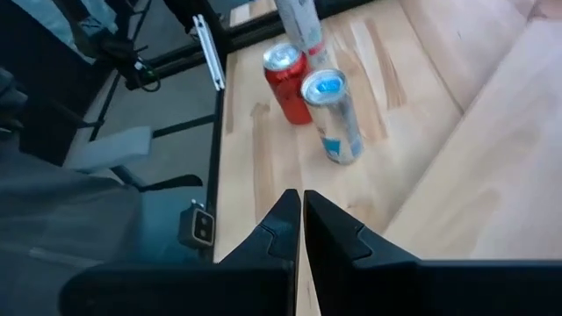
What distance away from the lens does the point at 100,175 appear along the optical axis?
0.804 metres

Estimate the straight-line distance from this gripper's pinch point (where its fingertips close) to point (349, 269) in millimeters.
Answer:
51

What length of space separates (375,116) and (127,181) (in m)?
0.841

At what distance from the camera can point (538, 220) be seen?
25.9 cm

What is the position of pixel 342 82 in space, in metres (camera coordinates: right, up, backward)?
(0.070, 0.082, -0.316)

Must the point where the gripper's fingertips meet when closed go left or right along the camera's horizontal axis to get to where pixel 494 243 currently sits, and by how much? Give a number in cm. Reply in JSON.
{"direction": "right", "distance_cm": 18.9}

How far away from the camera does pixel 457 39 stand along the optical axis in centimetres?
45.4

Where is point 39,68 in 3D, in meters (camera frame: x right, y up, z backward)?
(-1.885, 0.686, -2.219)

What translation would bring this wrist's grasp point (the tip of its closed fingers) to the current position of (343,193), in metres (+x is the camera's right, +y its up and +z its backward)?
(0.077, -0.032, -0.279)

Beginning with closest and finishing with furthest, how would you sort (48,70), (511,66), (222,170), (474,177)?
1. (474,177)
2. (511,66)
3. (222,170)
4. (48,70)

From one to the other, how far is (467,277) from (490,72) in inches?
18.99

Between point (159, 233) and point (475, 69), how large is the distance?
72.6cm

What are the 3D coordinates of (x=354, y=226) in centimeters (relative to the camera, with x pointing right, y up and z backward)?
(2.0, -1.8, -7.5)

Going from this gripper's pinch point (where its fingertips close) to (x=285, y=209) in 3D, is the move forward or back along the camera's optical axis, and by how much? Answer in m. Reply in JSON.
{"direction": "back", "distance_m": 0.023}

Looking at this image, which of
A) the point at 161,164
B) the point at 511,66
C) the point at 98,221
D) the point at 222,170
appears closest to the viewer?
the point at 511,66

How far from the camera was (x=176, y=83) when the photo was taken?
2.359 metres

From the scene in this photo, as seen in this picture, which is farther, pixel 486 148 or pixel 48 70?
pixel 48 70

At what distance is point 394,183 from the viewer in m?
0.371

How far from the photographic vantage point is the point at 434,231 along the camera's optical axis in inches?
11.21

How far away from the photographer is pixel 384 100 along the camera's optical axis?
0.444 metres

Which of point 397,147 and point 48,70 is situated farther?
point 48,70

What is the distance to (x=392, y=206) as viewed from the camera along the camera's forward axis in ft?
1.169

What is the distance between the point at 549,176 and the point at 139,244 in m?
0.784

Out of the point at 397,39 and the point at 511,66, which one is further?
the point at 397,39

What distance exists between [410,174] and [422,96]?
131 millimetres

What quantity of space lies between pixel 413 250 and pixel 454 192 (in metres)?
0.076

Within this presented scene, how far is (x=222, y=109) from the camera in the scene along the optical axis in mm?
571
